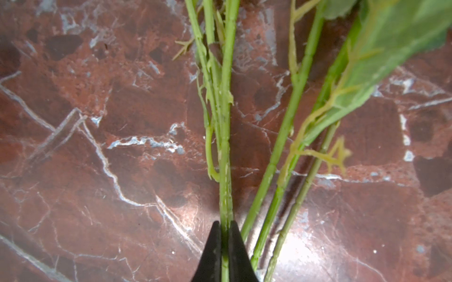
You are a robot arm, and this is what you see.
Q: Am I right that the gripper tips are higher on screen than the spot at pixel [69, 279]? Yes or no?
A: Yes.
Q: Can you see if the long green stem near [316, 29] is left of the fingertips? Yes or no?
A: No.
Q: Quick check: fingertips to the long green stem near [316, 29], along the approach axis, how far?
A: 1.8 in.
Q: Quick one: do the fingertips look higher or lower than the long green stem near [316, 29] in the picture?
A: Lower.
